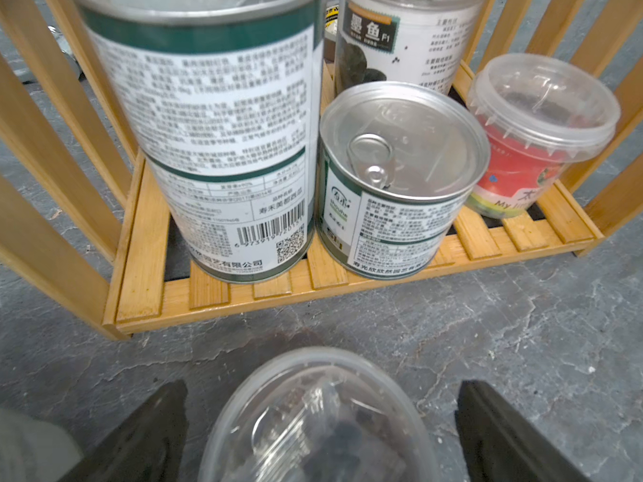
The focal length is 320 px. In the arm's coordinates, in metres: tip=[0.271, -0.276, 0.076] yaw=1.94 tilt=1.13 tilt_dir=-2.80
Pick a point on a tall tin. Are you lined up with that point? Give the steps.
Tall tin: at (203, 18)
Going straight down, the gripper lands at: (310, 432)
Offset right in the picture ≈ -0.030 m
Offset up in the picture ≈ 0.059 m
Picture right, in the arm's axes = (cos(yaw), sin(yaw)) = (cos(1.94), sin(1.94)) = (-0.361, 0.933)
Picture up, in the arm's axes = (-sin(yaw), cos(yaw)) = (-0.933, -0.361)
Move = offset right * picture right + offset up * picture up = -0.030 * (-0.361, 0.933) + 0.059 * (-0.933, -0.361) = (-0.044, -0.049) m
Goal = tip + move = (0.271, -0.276) + (-0.044, -0.049) = (0.227, -0.325) m
Length of the move = sqrt((-0.044)^2 + (-0.049)^2) = 0.066 m
Lined up (within 0.02 m)? 0.066 >= 0.02, so no
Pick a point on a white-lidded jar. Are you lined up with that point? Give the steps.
White-lidded jar: at (560, 102)
Going straight down, the gripper lands at: (310, 432)
Offset right in the picture ≈ 0.125 m
Offset up in the picture ≈ 0.129 m
Picture right, in the arm's axes = (cos(yaw), sin(yaw)) = (cos(1.94), sin(1.94)) = (-0.361, 0.933)
Picture up, in the arm's axes = (-sin(yaw), cos(yaw)) = (-0.933, -0.361)
Move = offset right * picture right + offset up * picture up = 0.125 * (-0.361, 0.933) + 0.129 * (-0.933, -0.361) = (-0.165, 0.070) m
Goal = tip + move = (0.271, -0.276) + (-0.165, 0.070) = (0.106, -0.206) m
Length of the move = sqrt((-0.165)^2 + 0.070^2) = 0.179 m
Lined up (within 0.02 m)? 0.179 >= 0.02, so no
